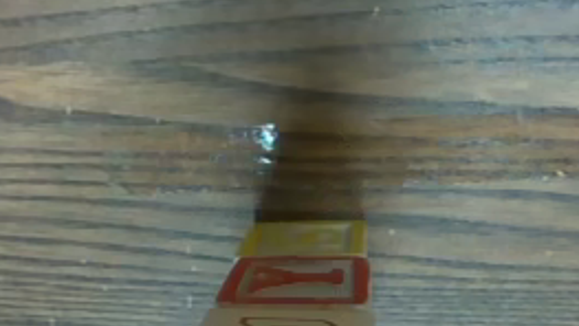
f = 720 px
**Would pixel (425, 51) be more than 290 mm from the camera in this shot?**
No.

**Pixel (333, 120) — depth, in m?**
It's about 0.185 m away.

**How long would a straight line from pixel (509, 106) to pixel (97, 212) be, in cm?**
approx 11.2 cm

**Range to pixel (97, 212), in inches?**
Estimated at 7.7 in.

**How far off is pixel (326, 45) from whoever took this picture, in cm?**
It's roughly 18.2 cm from the lens.

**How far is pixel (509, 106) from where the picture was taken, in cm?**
Around 18.0 cm.

